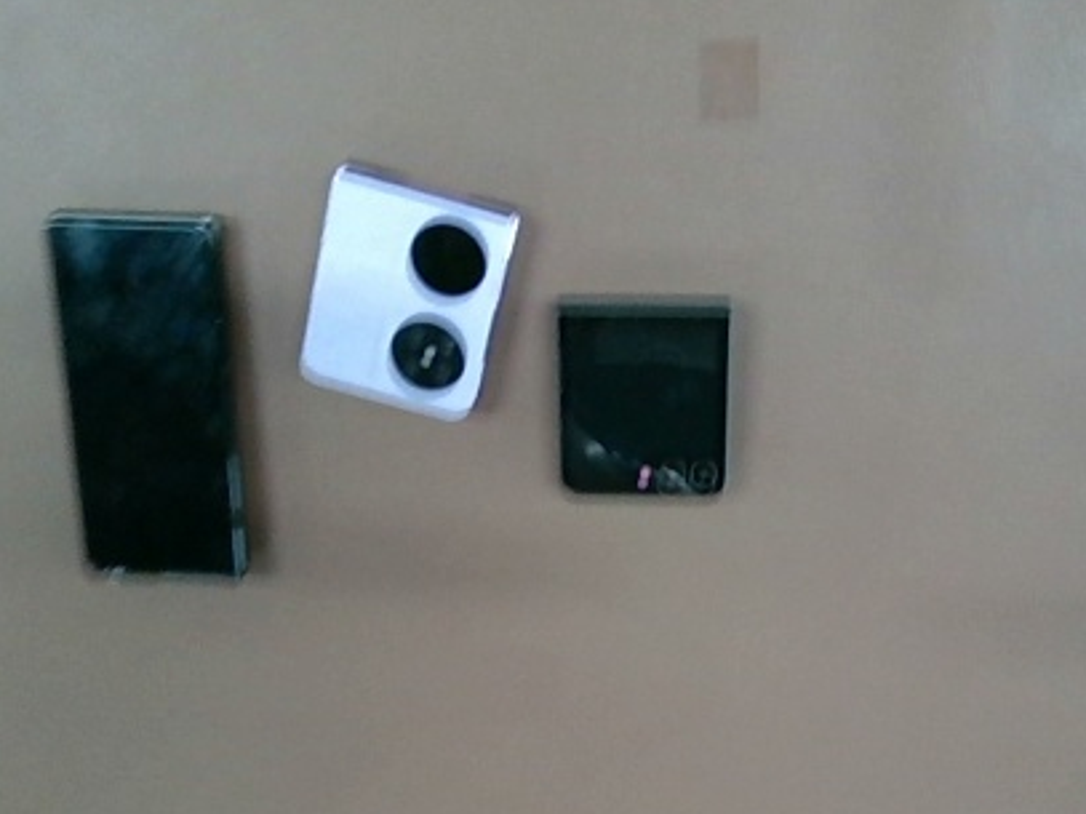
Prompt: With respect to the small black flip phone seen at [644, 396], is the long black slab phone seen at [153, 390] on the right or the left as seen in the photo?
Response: Left.

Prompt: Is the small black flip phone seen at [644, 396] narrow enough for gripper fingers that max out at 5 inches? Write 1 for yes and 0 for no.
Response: 1

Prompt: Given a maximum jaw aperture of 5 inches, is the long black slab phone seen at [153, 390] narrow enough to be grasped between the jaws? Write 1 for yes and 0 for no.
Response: 1

